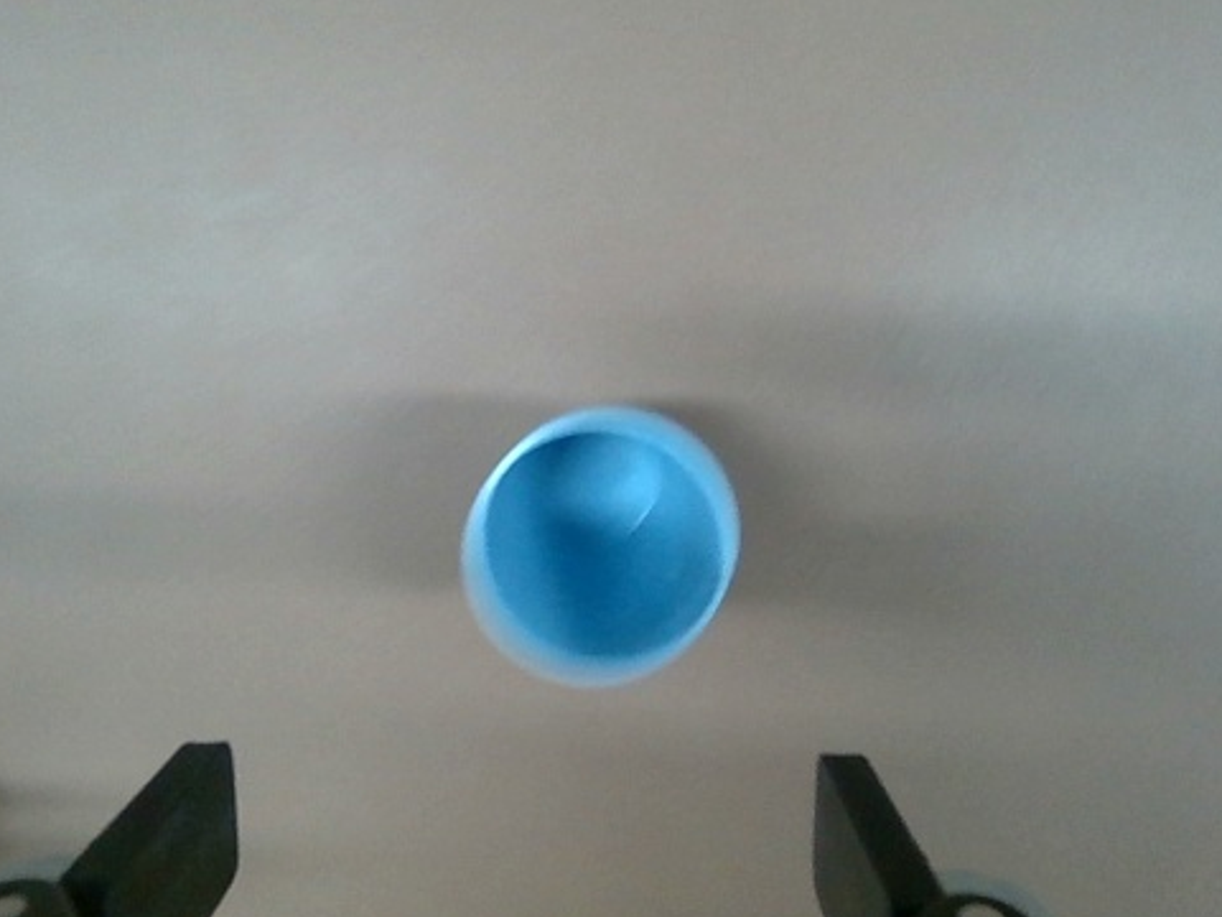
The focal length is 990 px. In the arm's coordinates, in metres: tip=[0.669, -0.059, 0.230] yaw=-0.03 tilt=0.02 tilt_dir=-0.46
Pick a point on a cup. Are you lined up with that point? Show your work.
Cup: pixel (604, 543)
Going straight down, the gripper lands at: (554, 536)
Error right in the picture: about 0.019 m
Error up in the picture: about -0.003 m
Picture right, in the arm's axes = (cos(yaw), sin(yaw)) = (cos(-0.03), sin(-0.03)) = (1.000, -0.030)
Picture up, in the arm's axes = (-sin(yaw), cos(yaw)) = (0.030, 1.000)
Move = error right * picture right + error up * picture up = 0.019 * (1.000, -0.030) + (-0.003) * (0.030, 1.000) = (0.019, -0.004) m
New position = tip + move = (0.669, -0.059) + (0.019, -0.004) = (0.688, -0.063) m
Length of the move = sqrt(0.019^2 + (-0.004)^2) = 0.019 m
Lined up (within 0.02 m)? 0.019 < 0.02, so yes
